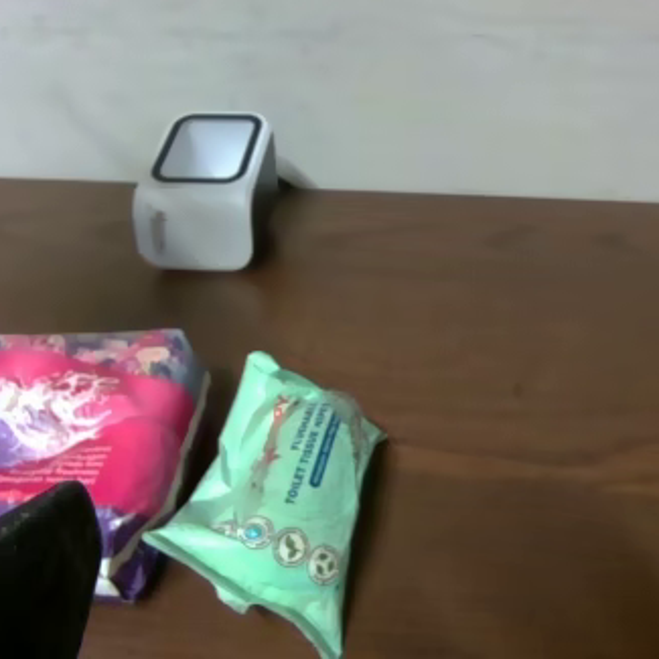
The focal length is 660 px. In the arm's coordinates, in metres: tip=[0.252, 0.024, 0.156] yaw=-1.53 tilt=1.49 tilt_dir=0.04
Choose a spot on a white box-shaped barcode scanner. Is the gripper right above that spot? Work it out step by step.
White box-shaped barcode scanner: at (201, 205)
Spot straight below the gripper: below the image
Gap right in the image ≈ -0.150 m
Gap up in the image ≈ 0.363 m
Image right, in the arm's axes = (cos(yaw), sin(yaw)) = (cos(-1.53), sin(-1.53)) = (0.041, -0.999)
Image up, in the arm's axes = (-sin(yaw), cos(yaw)) = (0.999, 0.041)
Move = gap right × image right + gap up × image up = -0.150 × (0.041, -0.999) + 0.363 × (0.999, 0.041) = (0.356, 0.165) m
Goal = tip + move = (0.252, 0.024) + (0.356, 0.165) = (0.608, 0.189) m
Length of the move = √(0.356² + 0.165²) = 0.392 m
Lined up (within 0.02 m)? 0.392 ≥ 0.02, so no
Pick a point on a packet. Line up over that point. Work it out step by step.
Packet: at (260, 530)
Spot straight below the gripper: below the image
Gap right in the image ≈ -0.058 m
Gap up in the image ≈ 0.103 m
Image right, in the arm's axes = (cos(yaw), sin(yaw)) = (cos(-1.53), sin(-1.53)) = (0.041, -0.999)
Image up, in the arm's axes = (-sin(yaw), cos(yaw)) = (0.999, 0.041)
Move = gap right × image right + gap up × image up = -0.058 × (0.041, -0.999) + 0.103 × (0.999, 0.041) = (0.101, 0.062) m
Goal = tip + move = (0.252, 0.024) + (0.101, 0.062) = (0.353, 0.086) m
Length of the move = √(0.101² + 0.062²) = 0.119 m
Lined up to begin with (within 0.02 m)? 0.119 ≥ 0.02, so no
